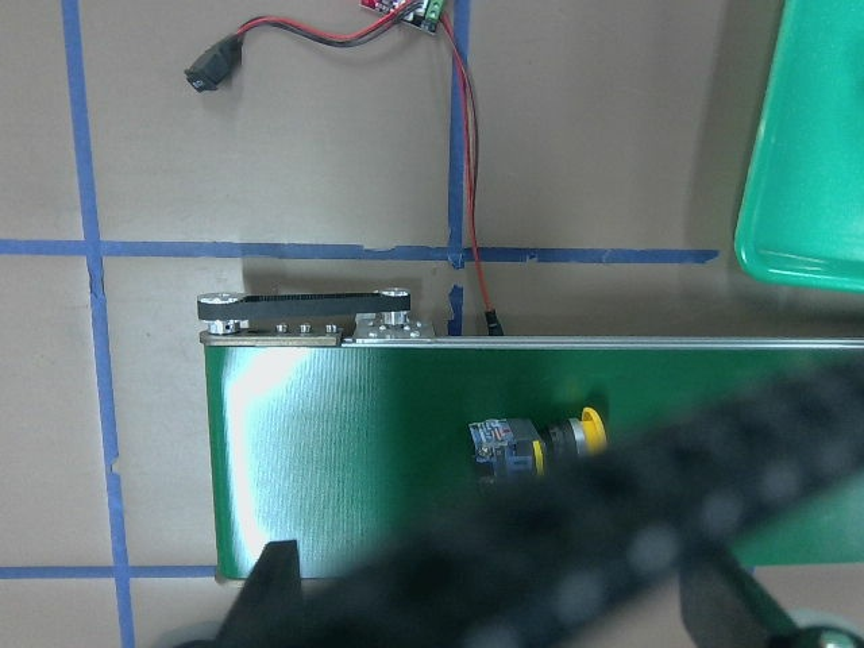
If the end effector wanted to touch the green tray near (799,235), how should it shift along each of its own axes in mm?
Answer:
241 millimeters right, 89 millimeters up, 292 millimeters forward.
